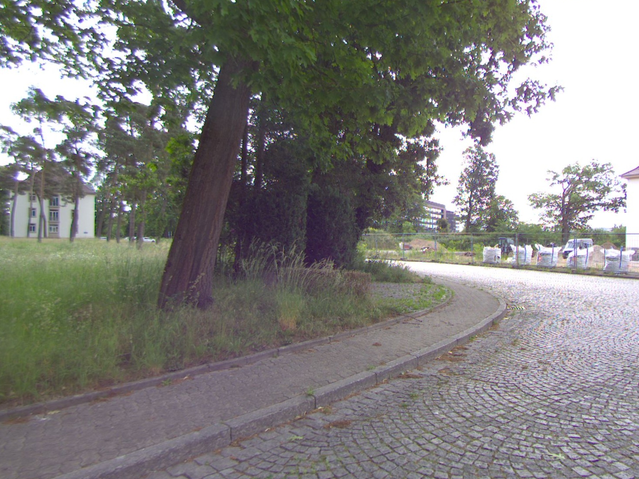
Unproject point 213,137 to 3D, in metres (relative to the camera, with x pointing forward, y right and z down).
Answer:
(6.69, -1.58, -1.48)

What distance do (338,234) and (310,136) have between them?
4828 millimetres

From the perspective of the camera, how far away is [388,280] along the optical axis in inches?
543

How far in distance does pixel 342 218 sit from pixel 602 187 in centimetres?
7695

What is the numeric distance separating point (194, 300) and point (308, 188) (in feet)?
26.2

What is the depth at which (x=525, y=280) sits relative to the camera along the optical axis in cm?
1526

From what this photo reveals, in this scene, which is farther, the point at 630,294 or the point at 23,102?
the point at 630,294

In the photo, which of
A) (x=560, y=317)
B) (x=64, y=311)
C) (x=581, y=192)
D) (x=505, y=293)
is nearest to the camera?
(x=64, y=311)

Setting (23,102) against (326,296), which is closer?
(23,102)

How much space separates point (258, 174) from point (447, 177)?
1141 cm

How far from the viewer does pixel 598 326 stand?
728cm

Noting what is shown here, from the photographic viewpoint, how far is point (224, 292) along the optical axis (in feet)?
25.5

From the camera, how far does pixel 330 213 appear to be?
1440 centimetres

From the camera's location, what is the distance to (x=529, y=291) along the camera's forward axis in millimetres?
12658

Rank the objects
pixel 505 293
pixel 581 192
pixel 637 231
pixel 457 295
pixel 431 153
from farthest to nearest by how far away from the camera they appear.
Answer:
1. pixel 581 192
2. pixel 637 231
3. pixel 431 153
4. pixel 505 293
5. pixel 457 295

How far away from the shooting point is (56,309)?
23.1 feet

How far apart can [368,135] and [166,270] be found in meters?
3.25

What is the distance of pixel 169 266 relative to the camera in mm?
6770

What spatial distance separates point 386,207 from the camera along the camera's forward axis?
21.8m

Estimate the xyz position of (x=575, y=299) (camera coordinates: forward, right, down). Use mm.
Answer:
(10790, 6727, 1525)

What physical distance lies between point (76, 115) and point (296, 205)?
20.0ft

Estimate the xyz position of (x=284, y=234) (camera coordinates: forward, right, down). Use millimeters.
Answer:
(11536, -895, -134)
